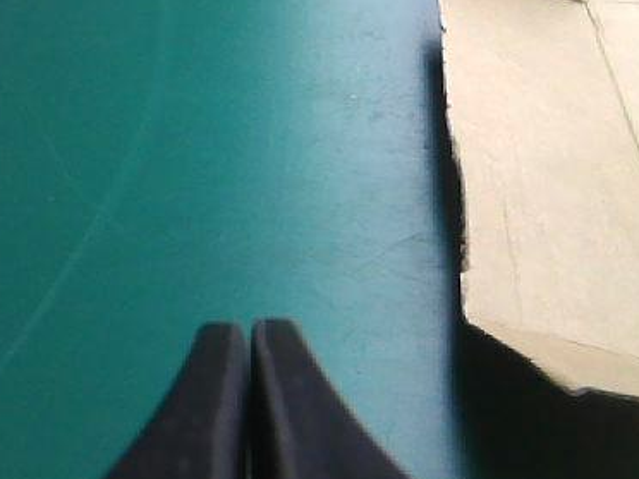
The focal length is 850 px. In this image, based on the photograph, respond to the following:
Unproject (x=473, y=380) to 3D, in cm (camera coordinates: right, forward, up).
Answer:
(5.7, 33.2, -5.2)

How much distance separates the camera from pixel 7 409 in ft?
1.022

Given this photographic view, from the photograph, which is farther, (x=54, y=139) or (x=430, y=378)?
(x=54, y=139)

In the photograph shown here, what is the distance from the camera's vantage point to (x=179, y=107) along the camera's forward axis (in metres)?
0.448

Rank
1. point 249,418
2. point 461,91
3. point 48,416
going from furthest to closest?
1. point 461,91
2. point 48,416
3. point 249,418

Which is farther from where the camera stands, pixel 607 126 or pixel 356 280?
pixel 607 126

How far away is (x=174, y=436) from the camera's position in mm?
87

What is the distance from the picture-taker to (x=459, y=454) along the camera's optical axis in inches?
12.19

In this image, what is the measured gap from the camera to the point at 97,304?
0.348 metres

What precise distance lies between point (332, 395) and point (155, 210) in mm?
304

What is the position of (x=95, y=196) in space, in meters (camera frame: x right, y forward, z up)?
(-0.106, 0.395, 0.020)

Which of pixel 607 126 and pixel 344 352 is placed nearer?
pixel 344 352

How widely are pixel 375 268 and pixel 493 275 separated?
5.2 cm

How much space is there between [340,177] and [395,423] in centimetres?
13.5

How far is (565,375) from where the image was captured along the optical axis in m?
0.267

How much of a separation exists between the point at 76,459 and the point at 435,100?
26.6cm

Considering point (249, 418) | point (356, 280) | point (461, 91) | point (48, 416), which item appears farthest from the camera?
point (461, 91)

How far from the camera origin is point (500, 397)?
32.7cm

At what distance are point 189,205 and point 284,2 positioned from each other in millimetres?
197

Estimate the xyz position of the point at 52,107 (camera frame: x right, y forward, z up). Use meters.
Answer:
(-0.144, 0.444, 0.071)

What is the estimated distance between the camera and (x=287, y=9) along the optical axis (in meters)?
0.527

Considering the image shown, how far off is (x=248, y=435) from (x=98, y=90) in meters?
0.387

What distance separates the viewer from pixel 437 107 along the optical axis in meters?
0.457
